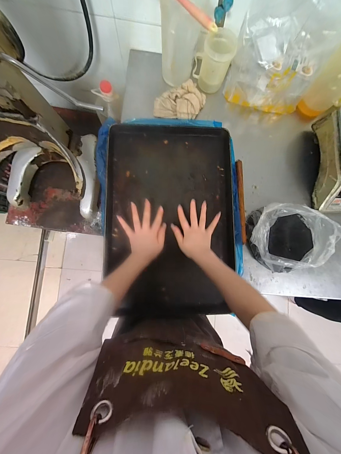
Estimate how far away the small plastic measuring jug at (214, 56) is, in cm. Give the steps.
Edges: (227, 29), (200, 90)
True size ≈ 22.3 cm
Size in the image = √((227 - 200)² + (90 - 29)²) = 67 px
Focal length ≈ 170 px
Depth = focal length × true size / size in the image = 170 × 22.3 / 67 = 56.6 cm
